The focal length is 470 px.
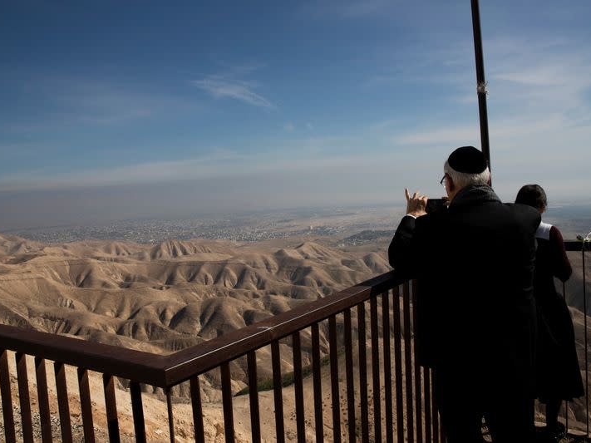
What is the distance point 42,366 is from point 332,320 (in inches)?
42.9

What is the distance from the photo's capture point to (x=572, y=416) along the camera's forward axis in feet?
119

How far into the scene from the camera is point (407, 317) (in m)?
3.00

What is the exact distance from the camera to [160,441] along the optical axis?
8.87 metres

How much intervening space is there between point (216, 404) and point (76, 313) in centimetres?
4718

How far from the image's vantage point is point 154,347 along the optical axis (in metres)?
51.5

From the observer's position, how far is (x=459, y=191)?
212cm

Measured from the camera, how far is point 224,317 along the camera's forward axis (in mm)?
62340

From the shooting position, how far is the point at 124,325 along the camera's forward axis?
58.8m

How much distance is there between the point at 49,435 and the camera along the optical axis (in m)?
1.74

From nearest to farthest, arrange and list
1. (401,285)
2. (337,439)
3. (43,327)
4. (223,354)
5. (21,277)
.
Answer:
(223,354)
(337,439)
(401,285)
(43,327)
(21,277)

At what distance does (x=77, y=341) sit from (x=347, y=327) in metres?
1.12

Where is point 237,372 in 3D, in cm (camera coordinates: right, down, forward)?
(-592, 1541, 4802)

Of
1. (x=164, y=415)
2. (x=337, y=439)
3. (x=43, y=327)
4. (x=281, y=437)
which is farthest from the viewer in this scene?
(x=43, y=327)

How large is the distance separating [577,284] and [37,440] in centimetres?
8182

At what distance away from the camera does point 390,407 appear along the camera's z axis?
8.61ft

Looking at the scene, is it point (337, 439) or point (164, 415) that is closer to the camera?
point (337, 439)

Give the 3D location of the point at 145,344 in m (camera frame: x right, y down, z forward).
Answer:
(-15.98, 13.08, 49.88)

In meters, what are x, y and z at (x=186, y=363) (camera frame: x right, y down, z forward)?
(-0.32, 0.42, 1.39)

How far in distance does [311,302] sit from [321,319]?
0.08 meters

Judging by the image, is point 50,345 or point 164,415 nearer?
point 50,345

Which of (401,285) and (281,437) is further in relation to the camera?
(401,285)

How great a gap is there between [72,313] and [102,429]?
54.5 meters
